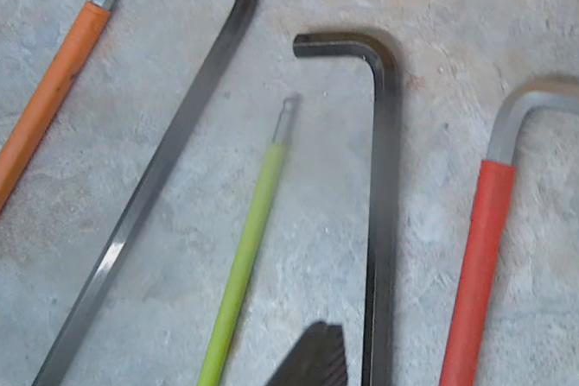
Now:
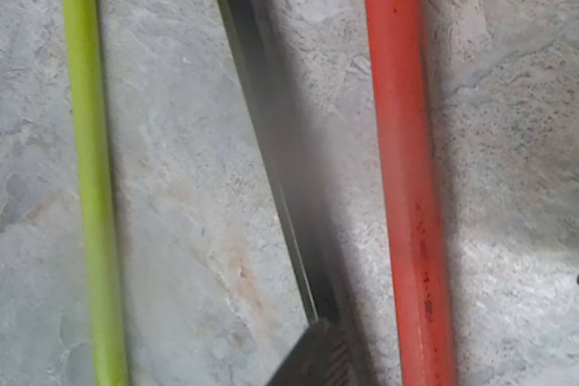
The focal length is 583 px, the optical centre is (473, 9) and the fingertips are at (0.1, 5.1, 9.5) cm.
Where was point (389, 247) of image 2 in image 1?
out of view
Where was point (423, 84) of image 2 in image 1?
[484, 310]
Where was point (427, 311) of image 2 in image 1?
out of view
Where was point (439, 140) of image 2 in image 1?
[481, 349]
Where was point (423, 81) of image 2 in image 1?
[484, 308]
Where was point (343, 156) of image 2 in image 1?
[412, 336]
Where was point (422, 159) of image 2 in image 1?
[470, 360]
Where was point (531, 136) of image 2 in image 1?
[541, 368]
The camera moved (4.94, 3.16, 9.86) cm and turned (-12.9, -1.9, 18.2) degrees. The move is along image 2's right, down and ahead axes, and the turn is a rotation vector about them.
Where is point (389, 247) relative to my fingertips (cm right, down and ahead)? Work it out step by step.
Match in image 1: out of view, so can't triangulate
Depth by eye ≈ 14.4 cm
Right of the camera ≈ -2.1 cm
Down from the camera ≈ 5.5 cm
From the fingertips = (right, down, depth) - fingertips = (-2.1, 5.5, 14.4) - (0.1, 5.1, 9.5) = (-2.2, 0.4, 4.9) cm
Between the fingers? no
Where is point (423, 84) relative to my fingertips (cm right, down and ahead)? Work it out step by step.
Match in image 1: (484, 310)
Lens distortion: small
Without the rotation = (484, 310) rotated by (12.9, 1.9, -18.2) degrees = (568, 142)
Disparity in x = 568 - 423 = 145 px
Pixels from centre = 568 - 473 = 95 px
Depth = (focal length * move right - pixels from centre * move ahead) / disparity = (583 * 4.94 - 95 * 9.86) / 145 = (2880.02 - 936.7) / 145 = 1943.32 / 145 = 13.4 cm
Right of the camera = (x - centre x) * depth / focal length = (423 - 473) * 13.4 / 583 = -1.1 cm
Down from the camera = (y - centre y) * depth / focal length = (84 - 9) * 13.4 / 583 = 1.7 cm
From the fingertips = (right, down, depth) - fingertips = (-1.1, 1.7, 13.4) - (0.1, 5.1, 9.5) = (-1.2, -3.4, 3.9) cm
Between the fingers? no
